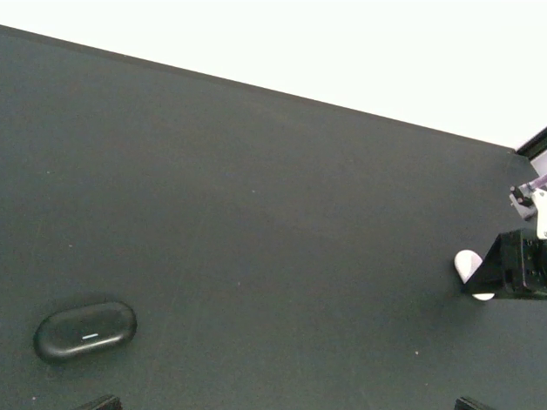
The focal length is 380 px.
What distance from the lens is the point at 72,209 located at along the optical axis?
34.3cm

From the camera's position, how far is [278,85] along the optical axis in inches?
22.37

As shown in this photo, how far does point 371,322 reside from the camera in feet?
1.29

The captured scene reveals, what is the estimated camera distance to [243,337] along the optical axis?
0.33 meters

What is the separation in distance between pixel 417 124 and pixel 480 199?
0.17m

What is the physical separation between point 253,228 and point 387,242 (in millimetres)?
176

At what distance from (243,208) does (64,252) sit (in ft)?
0.57

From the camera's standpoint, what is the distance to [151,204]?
0.38 m

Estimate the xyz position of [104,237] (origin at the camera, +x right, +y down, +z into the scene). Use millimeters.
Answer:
(-149, 29, 339)

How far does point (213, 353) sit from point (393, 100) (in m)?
0.50

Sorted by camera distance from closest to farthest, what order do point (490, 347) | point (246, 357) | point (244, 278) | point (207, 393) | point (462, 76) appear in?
point (207, 393)
point (246, 357)
point (244, 278)
point (490, 347)
point (462, 76)

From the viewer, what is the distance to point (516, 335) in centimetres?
46.2

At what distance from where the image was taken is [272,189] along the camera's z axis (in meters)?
0.45

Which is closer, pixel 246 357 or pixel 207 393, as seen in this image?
pixel 207 393

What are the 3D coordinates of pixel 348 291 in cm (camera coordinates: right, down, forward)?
(8.2, 9.3, 40.5)

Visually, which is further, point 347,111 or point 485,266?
point 347,111

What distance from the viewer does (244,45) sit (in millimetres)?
507

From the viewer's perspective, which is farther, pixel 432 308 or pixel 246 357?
pixel 432 308

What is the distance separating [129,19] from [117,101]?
106mm

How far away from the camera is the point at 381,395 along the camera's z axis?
1.144 feet

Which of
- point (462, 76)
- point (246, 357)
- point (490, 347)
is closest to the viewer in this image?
point (246, 357)

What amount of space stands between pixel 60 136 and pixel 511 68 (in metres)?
0.66

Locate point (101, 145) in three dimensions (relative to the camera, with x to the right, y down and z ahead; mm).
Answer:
(-176, -60, 394)
